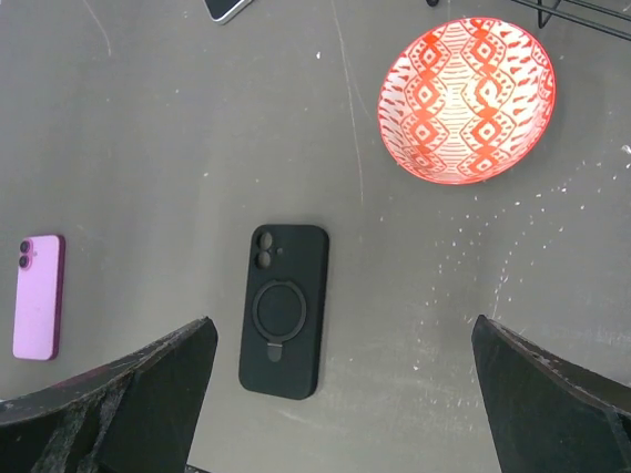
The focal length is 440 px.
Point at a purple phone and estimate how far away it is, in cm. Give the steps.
Pixel: (40, 274)
Edge pixels: (34, 358), (42, 236)
Size in the image = sqrt((42 - 34)**2 + (358 - 236)**2) = 122 px
Actual size ~ 14.5 cm
Depth = focal length * actual size / size in the image = 440 * 14.5 / 122 = 52.3 cm
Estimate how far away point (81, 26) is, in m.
0.532
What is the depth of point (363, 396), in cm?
35.7
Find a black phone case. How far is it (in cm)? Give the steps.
Pixel: (280, 360)
Edge pixels: (276, 395), (291, 225)
Size in the image = sqrt((291 - 276)**2 + (395 - 225)**2) = 171 px
Actual size ~ 14.9 cm
Depth = focal length * actual size / size in the image = 440 * 14.9 / 171 = 38.3 cm
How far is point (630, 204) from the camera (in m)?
0.298
